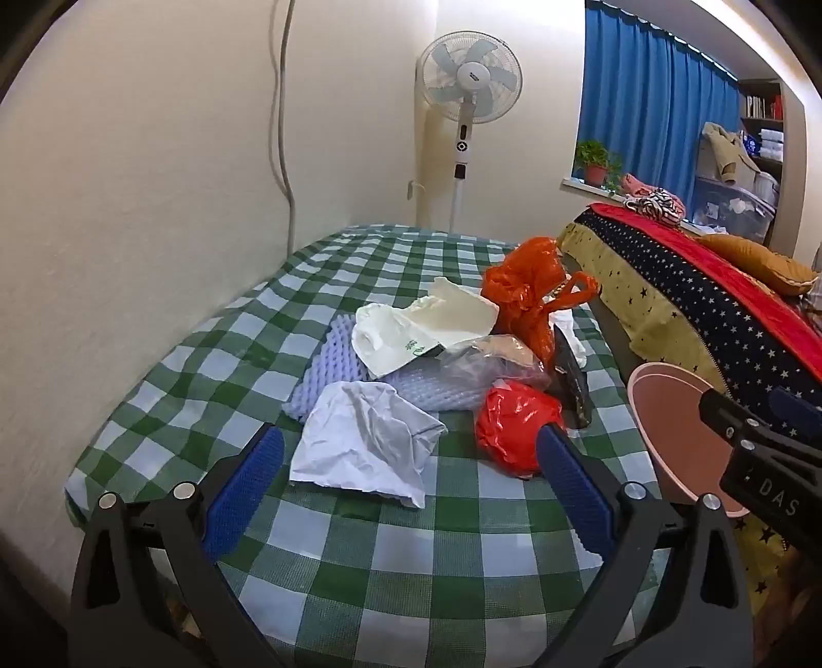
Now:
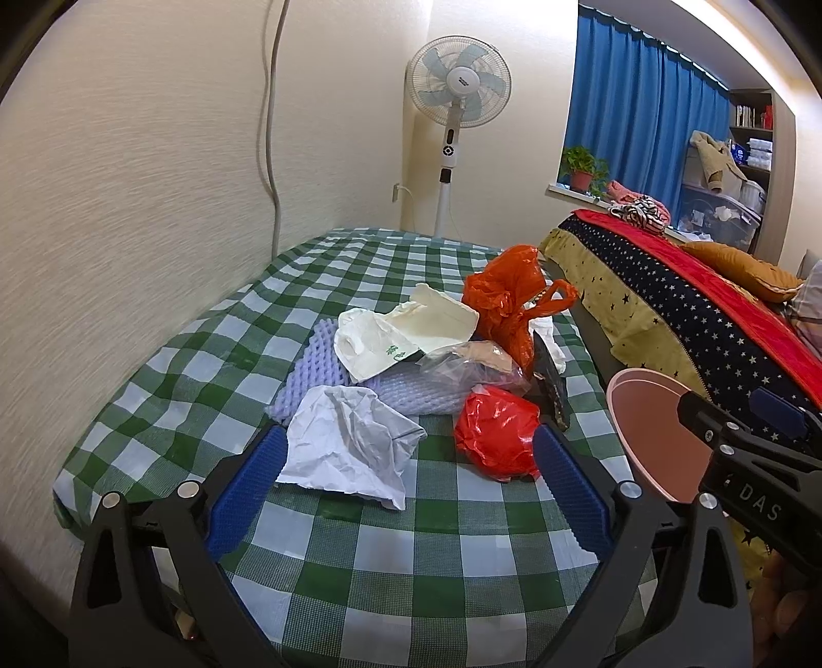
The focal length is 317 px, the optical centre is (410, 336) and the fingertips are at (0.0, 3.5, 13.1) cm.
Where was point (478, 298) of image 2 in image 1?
[497, 292]
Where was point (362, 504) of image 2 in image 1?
[380, 503]
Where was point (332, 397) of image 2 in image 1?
[350, 393]
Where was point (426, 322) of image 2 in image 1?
[445, 316]
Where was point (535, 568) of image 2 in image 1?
[556, 567]
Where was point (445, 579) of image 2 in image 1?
[464, 579]
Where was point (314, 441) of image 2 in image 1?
[331, 438]
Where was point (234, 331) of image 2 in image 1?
[250, 329]
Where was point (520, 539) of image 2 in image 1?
[542, 537]
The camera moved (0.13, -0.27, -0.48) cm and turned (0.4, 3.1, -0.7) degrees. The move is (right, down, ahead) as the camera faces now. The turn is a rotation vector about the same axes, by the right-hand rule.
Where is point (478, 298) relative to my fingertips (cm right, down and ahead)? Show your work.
Same point in image 1: (497, 292)
Lens distortion: small
Corrected for the turn = (497, 292) rotated by (-0.4, -3.1, 0.7) degrees = (479, 296)
Shift in y = 296 - 298 = -2 px, too small to triangulate
Depth by eye ≈ 29.5 cm
Right of the camera = (x - centre x) * depth / focal length = (478 - 410) * 29.5 / 317 = 6.3 cm
Down from the camera = (y - centre y) * depth / focal length = (298 - 336) * 29.5 / 317 = -3.5 cm
Offset = (right, down, depth) - fingertips = (6.3, -3.5, 29.5) - (0.0, 3.5, 13.1) = (6.3, -7.0, 16.4) cm
Between the fingers? no
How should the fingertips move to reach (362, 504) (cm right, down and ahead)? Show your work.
Same point in image 1: (380, 503)
Lens distortion: too large to triangulate
Depth by eye ≈ 17.9 cm
Right of the camera ≈ -3.1 cm
Down from the camera ≈ 10.7 cm
Offset = (right, down, depth) - fingertips = (-3.1, 10.7, 17.9) - (0.0, 3.5, 13.1) = (-3.1, 7.2, 4.8) cm
Between the fingers? no
